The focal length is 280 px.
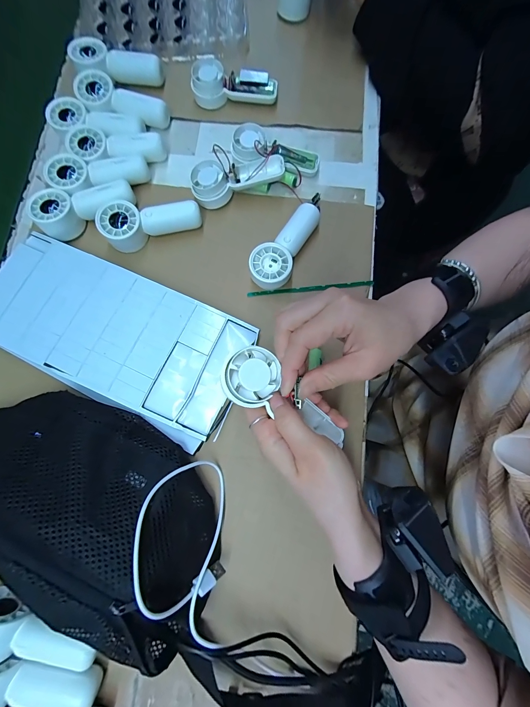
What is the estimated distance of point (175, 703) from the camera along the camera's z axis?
250 millimetres

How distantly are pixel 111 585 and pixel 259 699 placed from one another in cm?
17.3

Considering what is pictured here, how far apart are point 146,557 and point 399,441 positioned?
306 millimetres

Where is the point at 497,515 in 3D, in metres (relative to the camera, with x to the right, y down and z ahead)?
(0.145, 0.101, 0.175)

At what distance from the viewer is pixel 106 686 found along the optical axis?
0.845 feet

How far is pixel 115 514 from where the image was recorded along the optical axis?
0.726ft

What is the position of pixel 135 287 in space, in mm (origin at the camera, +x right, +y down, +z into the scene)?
(-142, -72, 308)

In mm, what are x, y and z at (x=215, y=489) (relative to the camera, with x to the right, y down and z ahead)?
(-50, 137, 282)

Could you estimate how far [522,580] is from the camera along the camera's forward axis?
0.524ft

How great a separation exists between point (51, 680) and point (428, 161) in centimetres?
74.3

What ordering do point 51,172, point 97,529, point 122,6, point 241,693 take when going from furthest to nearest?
point 122,6 > point 51,172 > point 241,693 > point 97,529

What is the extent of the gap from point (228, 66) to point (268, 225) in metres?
0.249

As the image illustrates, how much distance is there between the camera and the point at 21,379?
32.8cm

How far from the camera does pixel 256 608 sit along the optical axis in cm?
26.4

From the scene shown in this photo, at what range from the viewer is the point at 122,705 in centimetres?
25.5

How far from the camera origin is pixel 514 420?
0.181 metres

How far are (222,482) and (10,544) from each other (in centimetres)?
16.1

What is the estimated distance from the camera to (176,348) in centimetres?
29.6

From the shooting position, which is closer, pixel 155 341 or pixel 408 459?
pixel 155 341

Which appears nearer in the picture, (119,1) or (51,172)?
(51,172)

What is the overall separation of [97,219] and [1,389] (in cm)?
22.0

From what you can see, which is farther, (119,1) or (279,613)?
(119,1)

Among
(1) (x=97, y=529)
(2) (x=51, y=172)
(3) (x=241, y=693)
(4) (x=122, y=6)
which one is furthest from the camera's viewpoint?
(4) (x=122, y=6)
